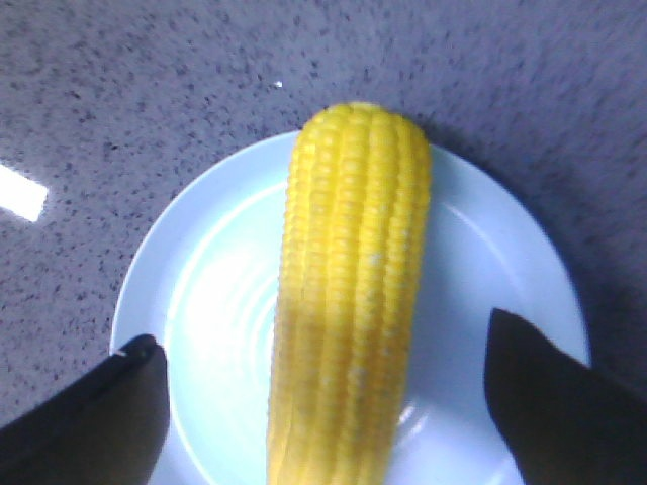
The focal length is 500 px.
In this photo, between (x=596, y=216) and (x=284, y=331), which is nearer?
(x=284, y=331)

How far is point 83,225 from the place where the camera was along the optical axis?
23.6cm

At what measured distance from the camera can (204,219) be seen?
21.2 cm

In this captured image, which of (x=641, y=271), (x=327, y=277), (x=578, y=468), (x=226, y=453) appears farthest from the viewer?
(x=226, y=453)

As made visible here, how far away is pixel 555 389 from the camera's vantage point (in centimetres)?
8.7

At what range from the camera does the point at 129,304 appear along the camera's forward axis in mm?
208

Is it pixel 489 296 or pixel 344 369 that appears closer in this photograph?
pixel 344 369

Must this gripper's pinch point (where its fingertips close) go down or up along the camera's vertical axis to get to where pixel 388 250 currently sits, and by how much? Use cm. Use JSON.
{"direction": "up", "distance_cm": 2.6}

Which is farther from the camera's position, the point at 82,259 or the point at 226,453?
the point at 82,259

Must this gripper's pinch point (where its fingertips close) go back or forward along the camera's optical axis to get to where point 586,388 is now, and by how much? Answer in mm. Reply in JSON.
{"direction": "back", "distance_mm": 33}

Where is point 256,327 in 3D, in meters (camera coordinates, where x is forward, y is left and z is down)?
(0.211, 0.027, 0.041)

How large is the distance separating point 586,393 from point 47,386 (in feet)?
0.766

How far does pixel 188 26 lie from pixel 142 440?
189 mm

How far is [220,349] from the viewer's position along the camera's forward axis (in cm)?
21.3

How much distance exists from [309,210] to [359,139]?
2.7cm

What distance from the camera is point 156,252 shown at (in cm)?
21.0

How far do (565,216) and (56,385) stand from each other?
23.4cm

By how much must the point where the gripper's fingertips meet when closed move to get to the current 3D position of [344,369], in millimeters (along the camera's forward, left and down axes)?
(38, -4, 11)

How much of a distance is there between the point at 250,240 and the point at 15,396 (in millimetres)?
138

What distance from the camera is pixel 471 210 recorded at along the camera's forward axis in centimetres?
18.8

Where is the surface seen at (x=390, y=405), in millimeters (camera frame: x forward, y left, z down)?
(160, -23, 56)

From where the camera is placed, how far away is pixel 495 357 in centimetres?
11.2

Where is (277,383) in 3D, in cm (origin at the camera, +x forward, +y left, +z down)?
(16.8, 1.4, 5.1)

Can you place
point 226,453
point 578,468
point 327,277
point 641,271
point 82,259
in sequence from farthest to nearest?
point 82,259, point 226,453, point 641,271, point 327,277, point 578,468

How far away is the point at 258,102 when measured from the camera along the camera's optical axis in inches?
8.73

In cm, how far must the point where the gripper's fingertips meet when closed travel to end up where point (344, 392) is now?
4.3

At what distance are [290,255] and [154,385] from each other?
0.066 metres
